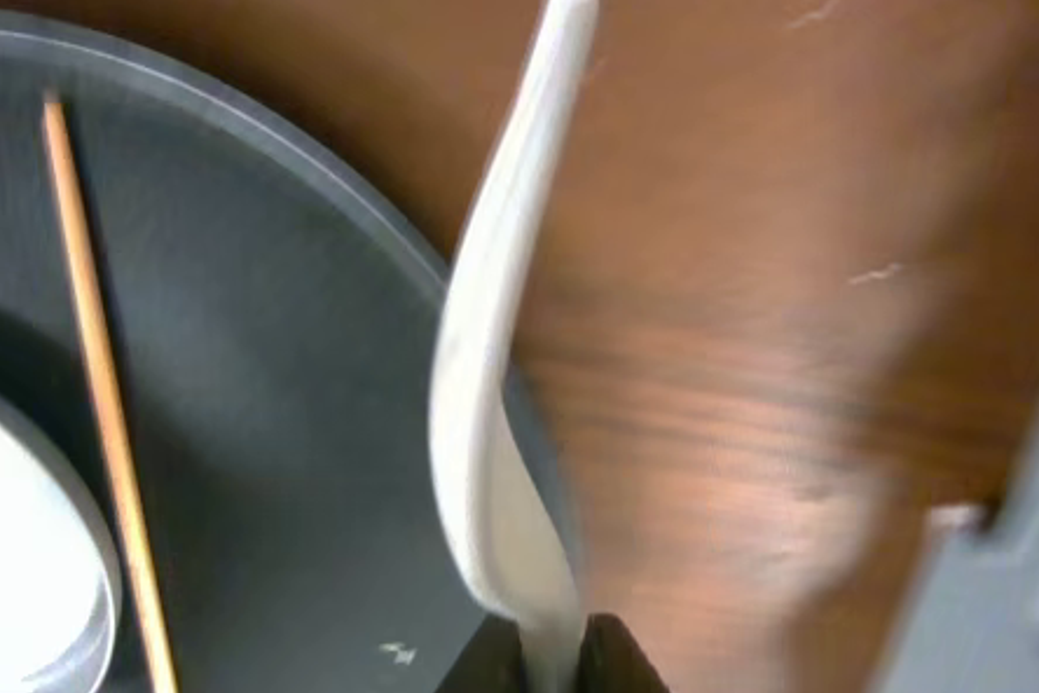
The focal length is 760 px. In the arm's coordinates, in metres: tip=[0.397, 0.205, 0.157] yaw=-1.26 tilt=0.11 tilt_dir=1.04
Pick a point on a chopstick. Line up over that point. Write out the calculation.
Chopstick: at (54, 127)
Where the gripper would land: (589, 308)
Error right in the picture ≈ -0.169 m
Error up in the picture ≈ 0.055 m
Picture right, in the arm's axes = (cos(yaw), sin(yaw)) = (cos(-1.26), sin(-1.26)) = (0.306, -0.952)
Picture up, in the arm's axes = (-sin(yaw), cos(yaw)) = (0.952, 0.306)
Move = error right * picture right + error up * picture up = -0.169 * (0.306, -0.952) + 0.055 * (0.952, 0.306) = (0.001, 0.178) m
New position = tip + move = (0.397, 0.205) + (0.001, 0.178) = (0.398, 0.383) m
Length of the move = sqrt(0.001^2 + 0.178^2) = 0.178 m
Lined up before the move (within 0.02 m)? 0.178 >= 0.02, so no
